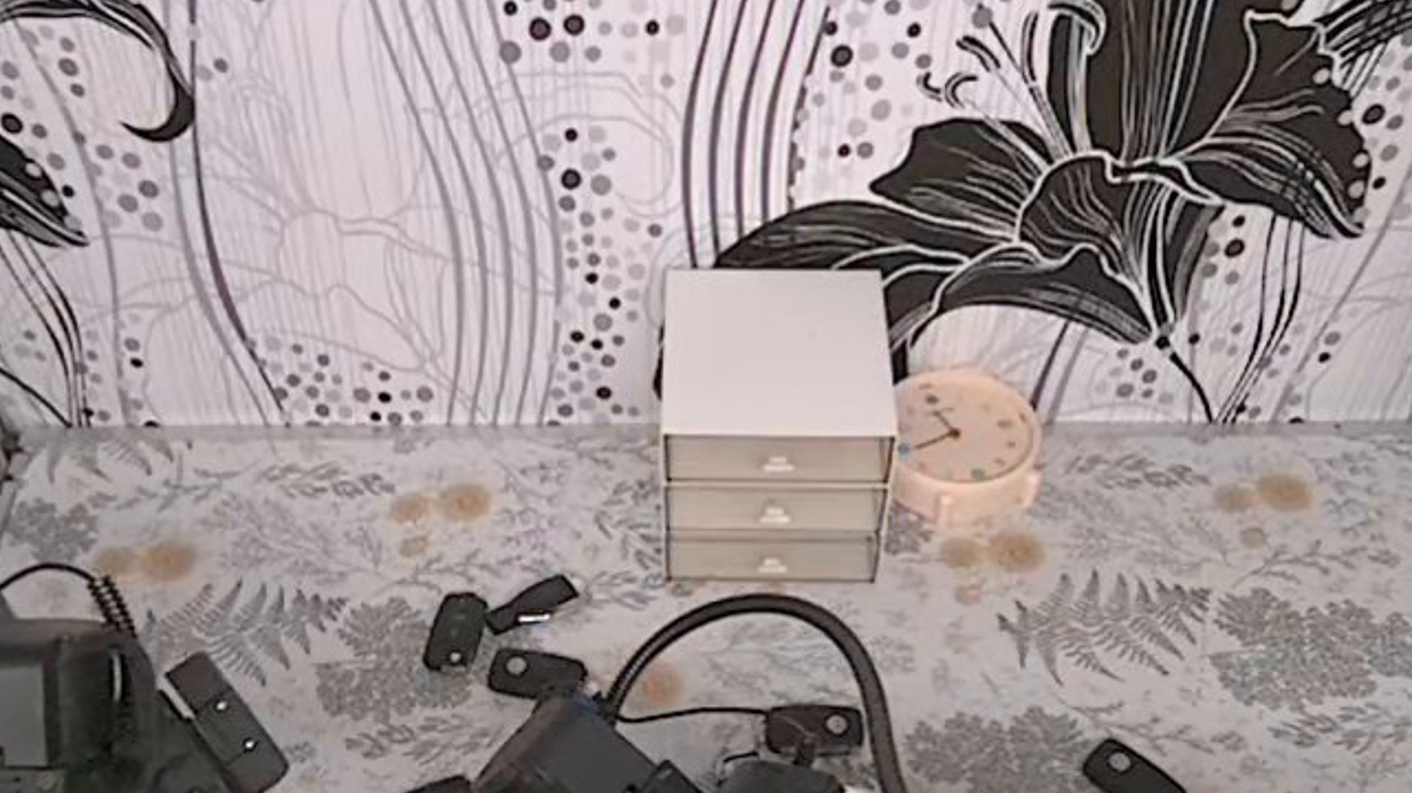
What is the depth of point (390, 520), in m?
1.182
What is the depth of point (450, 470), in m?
1.219
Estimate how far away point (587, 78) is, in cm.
104.8
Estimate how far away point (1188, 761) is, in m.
1.051
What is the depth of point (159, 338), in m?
1.200
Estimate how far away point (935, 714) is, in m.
1.069
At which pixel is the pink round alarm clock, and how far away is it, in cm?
(961, 437), 119.6 cm
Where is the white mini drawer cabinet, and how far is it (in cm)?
(778, 382), 106.9 cm
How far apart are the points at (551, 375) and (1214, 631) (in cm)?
52.2
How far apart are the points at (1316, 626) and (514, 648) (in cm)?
55.5
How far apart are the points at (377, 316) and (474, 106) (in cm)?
19.0
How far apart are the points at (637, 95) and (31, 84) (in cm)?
39.0
